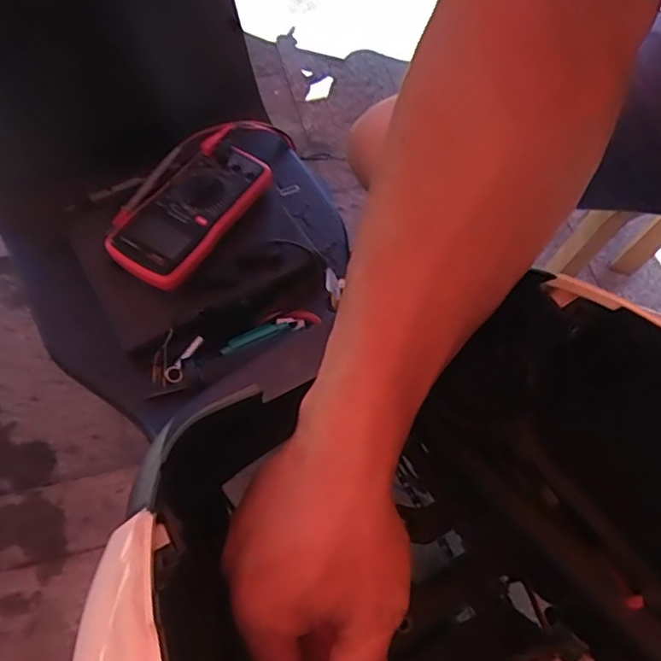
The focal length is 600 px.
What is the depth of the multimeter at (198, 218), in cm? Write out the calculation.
Edge pixels: (245, 127), (121, 267)
Real span: about 20.3 cm
Span in the image = sqrt((245 - 121)^2 + (267 - 127)^2) = 187 px
Distance = focal length * real span / span in the image = 600 * 20.3 / 187 = 65.1 cm
